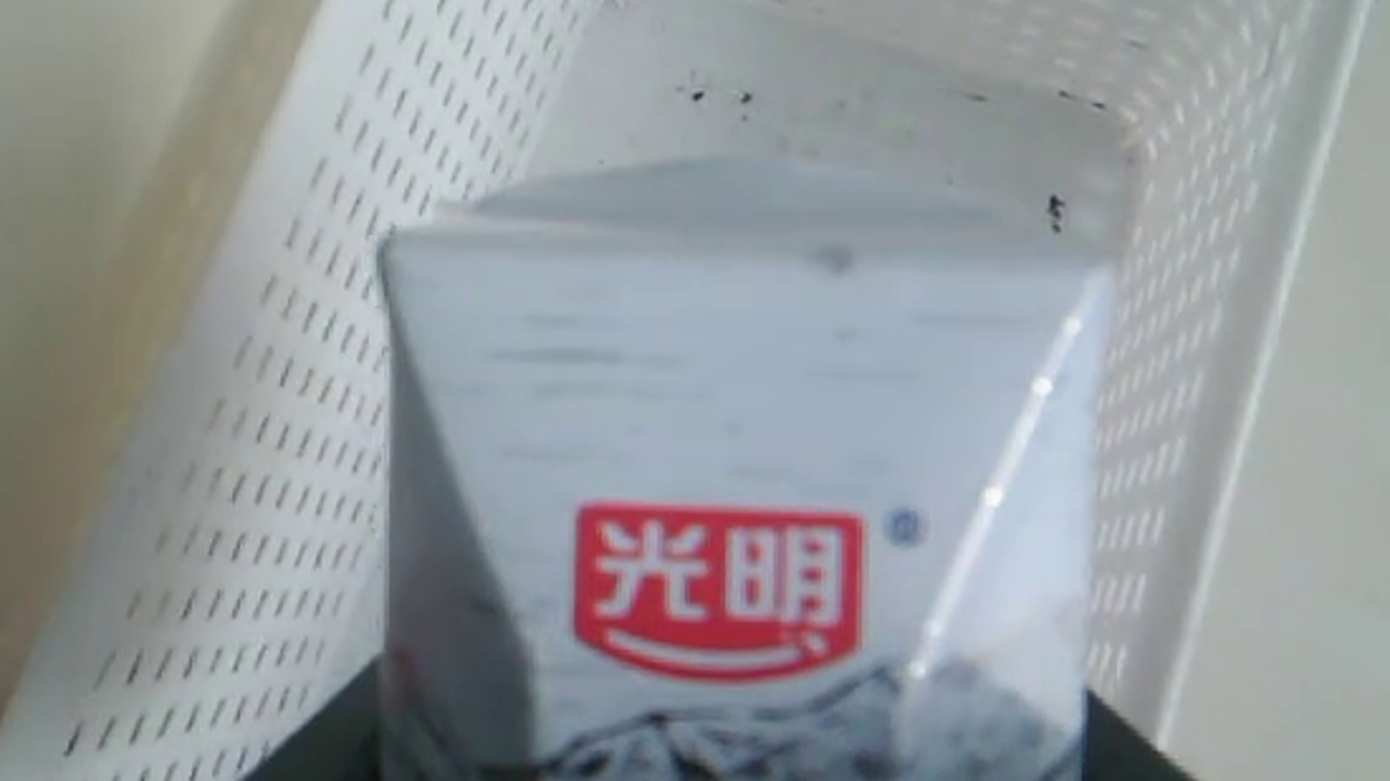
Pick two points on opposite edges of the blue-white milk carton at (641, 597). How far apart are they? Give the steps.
Real size ≈ 4.6 cm
Edge pixels: (390, 597), (1085, 597)
Size in pixels = 1085 - 390 = 695 px
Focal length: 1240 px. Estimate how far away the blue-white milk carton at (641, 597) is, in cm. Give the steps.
Distance from the camera = focal length * real size / size in pixels = 1240 * 4.6 / 695 = 8.2 cm
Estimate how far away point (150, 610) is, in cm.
18.8
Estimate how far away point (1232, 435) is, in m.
0.165
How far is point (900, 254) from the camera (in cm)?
7.8
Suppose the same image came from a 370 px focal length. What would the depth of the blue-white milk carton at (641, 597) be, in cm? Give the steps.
Distance from the camera = focal length * real size / size in pixels = 370 * 4.6 / 695 = 2.4 cm
